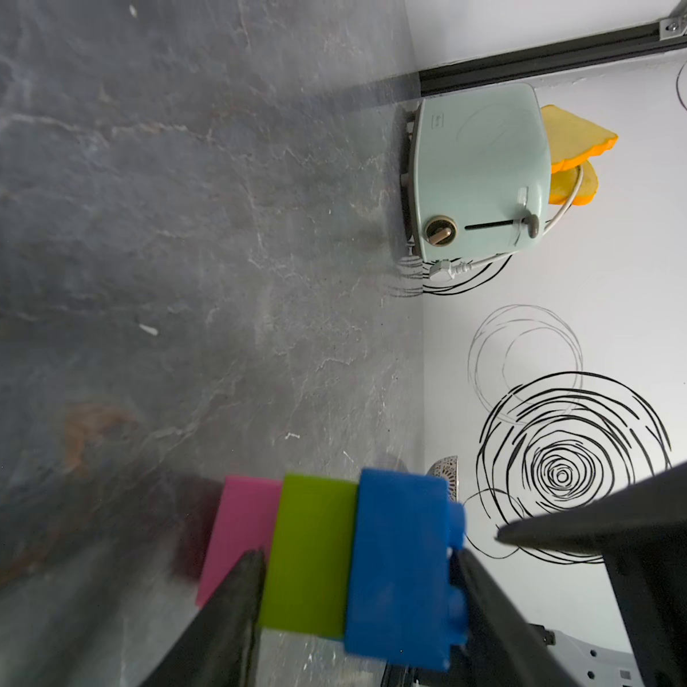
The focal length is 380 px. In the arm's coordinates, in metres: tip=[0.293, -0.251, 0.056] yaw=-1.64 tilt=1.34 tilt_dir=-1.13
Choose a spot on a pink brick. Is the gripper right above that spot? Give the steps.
Pink brick: pixel (241, 523)
Where the gripper would land: (218, 545)
Offset right in the image: about 0.001 m
Offset up in the image: about 0.006 m
Image right, in the arm's axes = (cos(yaw), sin(yaw)) = (cos(-1.64), sin(-1.64)) = (-0.069, -0.998)
Image up, in the arm's axes = (-sin(yaw), cos(yaw)) = (0.998, -0.069)
Move = offset right * image right + offset up * image up = 0.001 * (-0.069, -0.998) + 0.006 * (0.998, -0.069) = (0.006, -0.001) m
New position = tip + move = (0.293, -0.251) + (0.006, -0.001) = (0.299, -0.252) m
Length of the move = sqrt(0.006^2 + (-0.001)^2) = 0.006 m
Lined up (within 0.02 m)? 0.006 < 0.02, so yes
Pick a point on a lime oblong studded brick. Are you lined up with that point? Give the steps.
Lime oblong studded brick: pixel (318, 504)
Where the gripper would land: (218, 545)
Offset right in the image: about -0.010 m (as if seen from straight overhead; perspective puts the point's pixel right of the landing spot)
Offset up in the image: about 0.017 m
Image right, in the arm's axes = (cos(yaw), sin(yaw)) = (cos(-1.64), sin(-1.64)) = (-0.069, -0.998)
Image up, in the arm's axes = (-sin(yaw), cos(yaw)) = (0.998, -0.069)
Move = offset right * image right + offset up * image up = -0.010 * (-0.069, -0.998) + 0.017 * (0.998, -0.069) = (0.018, 0.009) m
New position = tip + move = (0.293, -0.251) + (0.018, 0.009) = (0.311, -0.242) m
Length of the move = sqrt(0.018^2 + 0.009^2) = 0.02012 m
Lined up (within 0.02 m)? 0.02012 >= 0.02, so no
